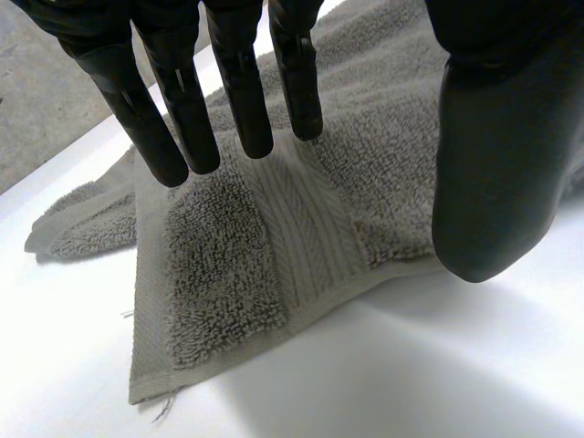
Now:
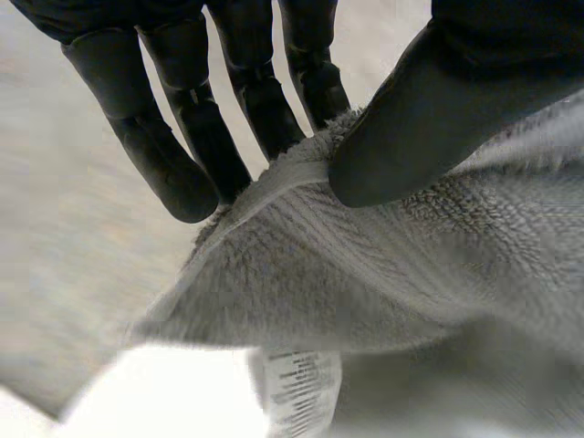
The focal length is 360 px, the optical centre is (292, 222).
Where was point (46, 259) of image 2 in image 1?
out of view
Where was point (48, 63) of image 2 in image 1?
out of view
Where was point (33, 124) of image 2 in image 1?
out of view
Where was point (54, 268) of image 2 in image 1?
out of view
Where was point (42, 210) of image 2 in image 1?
out of view
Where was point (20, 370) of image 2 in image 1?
out of view
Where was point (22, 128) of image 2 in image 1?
out of view
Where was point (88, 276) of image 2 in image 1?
out of view
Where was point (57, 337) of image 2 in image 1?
out of view
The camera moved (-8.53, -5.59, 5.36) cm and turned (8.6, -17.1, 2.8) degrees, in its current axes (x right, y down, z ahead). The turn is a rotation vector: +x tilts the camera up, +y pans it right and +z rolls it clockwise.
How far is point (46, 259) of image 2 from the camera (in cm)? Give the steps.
Match in image 1: out of view, so can't triangulate
Depth by eye ~ 51.7 cm
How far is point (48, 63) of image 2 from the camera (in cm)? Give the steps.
Match in image 1: out of view, so can't triangulate
Depth by eye ~ 48.9 cm
